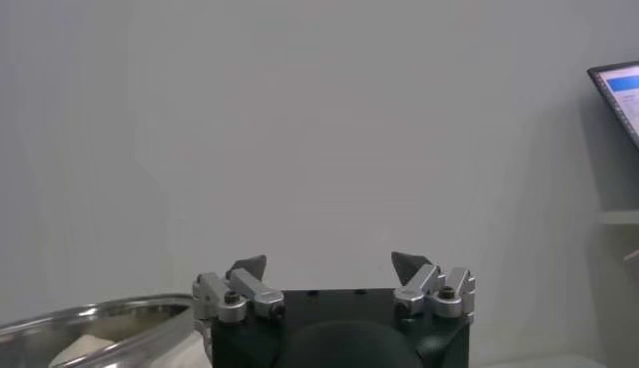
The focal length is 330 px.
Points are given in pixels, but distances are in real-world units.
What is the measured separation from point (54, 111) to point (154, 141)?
18.1cm

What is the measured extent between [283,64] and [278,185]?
0.218 m

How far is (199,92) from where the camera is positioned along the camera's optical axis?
1.948 ft

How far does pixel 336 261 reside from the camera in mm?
578

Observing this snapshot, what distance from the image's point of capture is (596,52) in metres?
0.629

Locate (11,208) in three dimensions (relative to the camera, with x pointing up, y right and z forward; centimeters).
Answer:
(-3.2, -53.2, 55.9)

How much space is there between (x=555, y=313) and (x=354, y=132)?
0.490 metres

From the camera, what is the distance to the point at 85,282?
1.860ft

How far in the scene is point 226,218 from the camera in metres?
0.587

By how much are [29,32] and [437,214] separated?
0.798 metres

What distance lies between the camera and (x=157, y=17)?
593 mm

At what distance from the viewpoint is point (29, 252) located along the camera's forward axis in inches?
21.99

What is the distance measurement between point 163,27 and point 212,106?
17.0 cm

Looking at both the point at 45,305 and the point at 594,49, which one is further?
the point at 594,49

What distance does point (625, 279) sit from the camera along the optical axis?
60.5 cm

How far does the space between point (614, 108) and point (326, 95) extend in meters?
0.495

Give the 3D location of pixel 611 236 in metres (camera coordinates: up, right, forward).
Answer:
(-0.087, 0.542, 0.608)

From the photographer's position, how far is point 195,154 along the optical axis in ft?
1.933

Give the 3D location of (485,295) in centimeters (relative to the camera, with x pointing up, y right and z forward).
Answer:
(-18.9, 29.5, 58.6)
